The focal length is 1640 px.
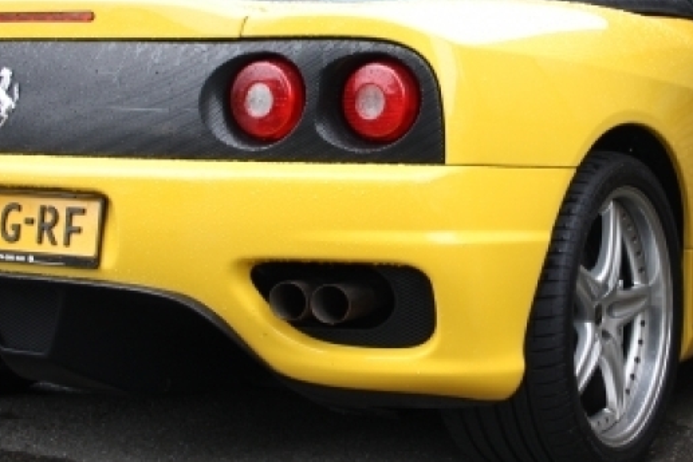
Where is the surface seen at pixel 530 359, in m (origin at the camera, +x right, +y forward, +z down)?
(0.38, 3.39, 0.27)

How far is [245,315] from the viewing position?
3.25 m

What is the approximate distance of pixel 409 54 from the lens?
3208mm

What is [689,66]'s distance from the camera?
4.01m

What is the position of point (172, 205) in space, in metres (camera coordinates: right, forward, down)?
(-0.34, 3.25, -0.05)

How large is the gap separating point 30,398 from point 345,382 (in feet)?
5.24

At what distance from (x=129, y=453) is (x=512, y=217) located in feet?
4.06

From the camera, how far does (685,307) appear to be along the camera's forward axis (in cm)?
399

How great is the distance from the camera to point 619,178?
3601mm

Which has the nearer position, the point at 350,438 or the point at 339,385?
the point at 339,385

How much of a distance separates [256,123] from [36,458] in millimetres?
1137

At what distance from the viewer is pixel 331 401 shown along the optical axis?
11.2 ft

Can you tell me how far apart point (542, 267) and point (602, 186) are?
0.27m

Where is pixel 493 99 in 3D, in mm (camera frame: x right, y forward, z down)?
(291, 3235, -260)

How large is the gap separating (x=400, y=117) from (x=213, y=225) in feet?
1.37

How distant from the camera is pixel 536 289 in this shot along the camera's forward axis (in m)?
3.39

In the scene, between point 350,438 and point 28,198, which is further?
point 350,438

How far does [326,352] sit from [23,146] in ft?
2.60

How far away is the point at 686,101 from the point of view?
3.94m

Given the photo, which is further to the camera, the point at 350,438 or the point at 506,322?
the point at 350,438

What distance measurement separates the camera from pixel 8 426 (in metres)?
4.27
